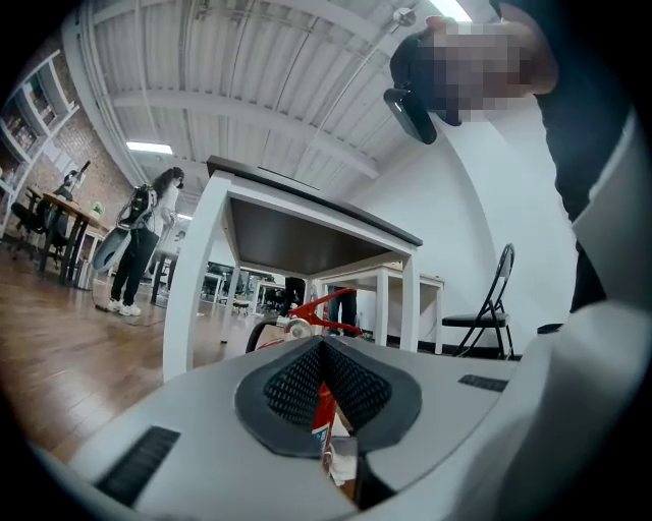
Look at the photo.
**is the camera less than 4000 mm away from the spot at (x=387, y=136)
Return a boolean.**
true

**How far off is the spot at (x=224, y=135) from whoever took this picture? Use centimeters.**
206.8 cm

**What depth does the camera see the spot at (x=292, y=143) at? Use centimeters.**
239.8 cm

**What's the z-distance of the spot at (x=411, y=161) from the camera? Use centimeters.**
206.9 cm

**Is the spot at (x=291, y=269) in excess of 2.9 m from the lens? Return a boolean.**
false

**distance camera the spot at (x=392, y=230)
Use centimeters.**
54.4 cm

